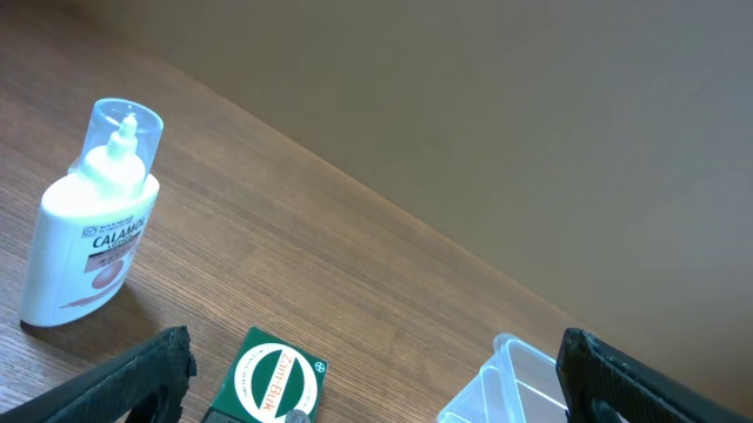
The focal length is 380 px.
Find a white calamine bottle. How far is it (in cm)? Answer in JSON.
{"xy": [95, 209], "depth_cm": 18.5}
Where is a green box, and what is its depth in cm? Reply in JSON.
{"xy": [273, 383], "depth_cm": 23.7}
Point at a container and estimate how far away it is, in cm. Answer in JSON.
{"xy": [513, 393], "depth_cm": 24.2}
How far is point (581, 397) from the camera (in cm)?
8.5
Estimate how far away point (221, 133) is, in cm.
50.5
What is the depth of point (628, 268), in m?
0.627
